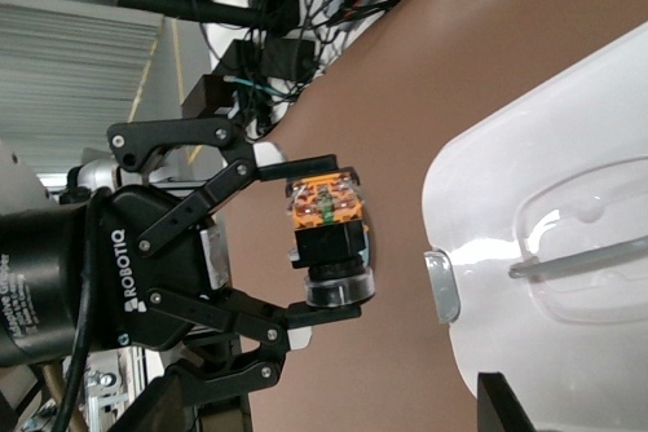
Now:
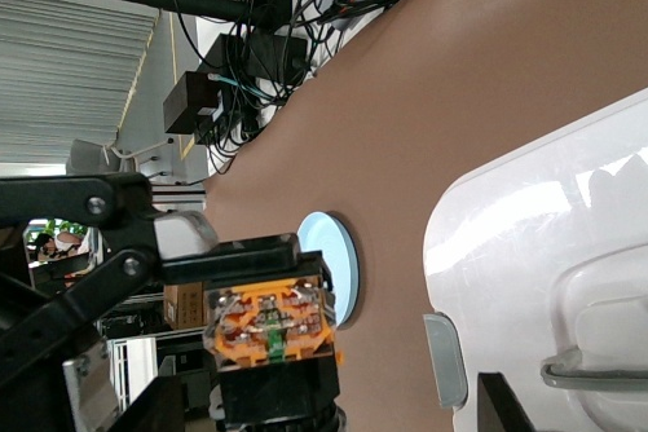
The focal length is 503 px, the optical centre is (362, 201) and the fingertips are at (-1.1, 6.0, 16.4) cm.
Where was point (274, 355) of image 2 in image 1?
[327, 220]
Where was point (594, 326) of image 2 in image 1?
[546, 238]
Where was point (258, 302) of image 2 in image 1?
[317, 188]
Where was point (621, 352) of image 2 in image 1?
[564, 251]
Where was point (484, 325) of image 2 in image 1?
[470, 251]
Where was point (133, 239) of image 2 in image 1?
[241, 155]
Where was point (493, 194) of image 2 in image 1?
[473, 151]
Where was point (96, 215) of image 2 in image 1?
[221, 139]
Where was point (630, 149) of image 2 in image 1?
[570, 105]
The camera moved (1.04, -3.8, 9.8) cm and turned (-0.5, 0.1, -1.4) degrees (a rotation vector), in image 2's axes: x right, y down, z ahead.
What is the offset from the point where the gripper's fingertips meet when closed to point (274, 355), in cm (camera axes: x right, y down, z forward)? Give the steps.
Same point in image 1: (327, 220)
Lens distortion: small
Without the rotation = (327, 220) rotated by (0.5, -0.1, 1.4) degrees = (326, 215)
Parallax in y = 215 - 355 = -140 px
Pixels from centre = 215 - 201 = 14 px
Depth = (focal length * move down - pixels from centre * move ahead) / parallax = (503 * (-3.8) - 14 * 9.8) / (-140) = (-1911.4 - 137.2) / (-140) = -2048.6 / (-140) = 14.6 cm
Right of the camera = (x - centre x) * depth / focal length = (274 - 362) * 14.6 / 503 = -2.6 cm
Down from the camera = (y - centre y) * depth / focal length = (355 - 201) * 14.6 / 503 = 4.5 cm
Offset = (right, down, depth) - fingertips = (-2.6, 4.5, 14.6) - (-1.1, 6.0, 16.4) = (-1.5, -1.5, -1.8) cm
Between the fingers? maybe
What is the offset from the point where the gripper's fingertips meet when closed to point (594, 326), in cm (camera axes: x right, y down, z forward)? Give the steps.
Same point in image 1: (546, 238)
Lens distortion: small
Without the rotation = (546, 238) rotated by (0.5, -0.1, 1.4) degrees = (544, 238)
Parallax in y = 238 - 326 = -88 px
Pixels from centre = 238 - 201 = 37 px
Depth = (focal length * move down - pixels from centre * move ahead) / parallax = (503 * (-3.8) - 37 * 9.8) / (-88) = (-1911.4 - 362.6) / (-88) = -2274 / (-88) = 25.8 cm
Right of the camera = (x - centre x) * depth / focal length = (594 - 362) * 25.8 / 503 = 11.9 cm
Down from the camera = (y - centre y) * depth / focal length = (326 - 201) * 25.8 / 503 = 6.4 cm
Offset = (right, down, depth) - fingertips = (11.9, 6.4, 25.8) - (-1.1, 6.0, 16.4) = (13.0, 0.4, 9.4) cm
Between the fingers? no
